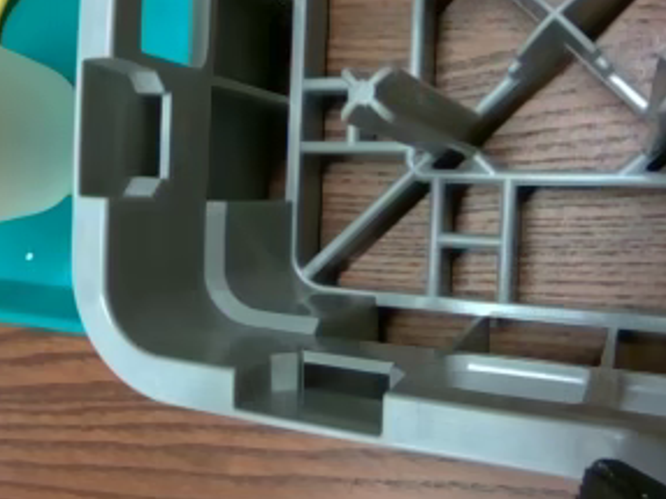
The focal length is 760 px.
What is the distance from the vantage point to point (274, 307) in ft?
0.654

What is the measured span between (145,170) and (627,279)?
0.131 m

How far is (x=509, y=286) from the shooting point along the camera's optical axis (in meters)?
0.216

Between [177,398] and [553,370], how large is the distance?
7.4cm

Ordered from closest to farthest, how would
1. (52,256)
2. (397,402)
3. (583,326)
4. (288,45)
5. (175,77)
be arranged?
1. (397,402)
2. (175,77)
3. (583,326)
4. (288,45)
5. (52,256)

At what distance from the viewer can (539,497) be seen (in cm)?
22.8

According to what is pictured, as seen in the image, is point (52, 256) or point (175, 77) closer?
point (175, 77)

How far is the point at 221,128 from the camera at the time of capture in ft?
0.648

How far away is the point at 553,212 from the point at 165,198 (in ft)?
0.361

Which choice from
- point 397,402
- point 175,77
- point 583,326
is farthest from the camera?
point 583,326

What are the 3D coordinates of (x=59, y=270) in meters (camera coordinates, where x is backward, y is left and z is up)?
(-0.284, 0.107, -0.008)

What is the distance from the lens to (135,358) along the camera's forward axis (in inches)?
5.96

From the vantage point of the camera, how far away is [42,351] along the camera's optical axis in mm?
291

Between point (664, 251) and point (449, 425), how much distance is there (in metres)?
0.110

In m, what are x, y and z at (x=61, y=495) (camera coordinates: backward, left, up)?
(-0.290, 0.108, -0.098)

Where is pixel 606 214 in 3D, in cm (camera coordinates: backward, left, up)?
(-21.5, -7.3, 1.0)

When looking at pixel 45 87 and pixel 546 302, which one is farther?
pixel 45 87

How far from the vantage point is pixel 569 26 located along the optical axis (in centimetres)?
18.6

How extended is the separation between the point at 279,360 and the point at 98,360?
0.148m

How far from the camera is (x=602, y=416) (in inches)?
4.97

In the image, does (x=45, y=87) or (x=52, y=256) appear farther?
(x=52, y=256)

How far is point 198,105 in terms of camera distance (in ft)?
0.600

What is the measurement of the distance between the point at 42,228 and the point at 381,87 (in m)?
0.192
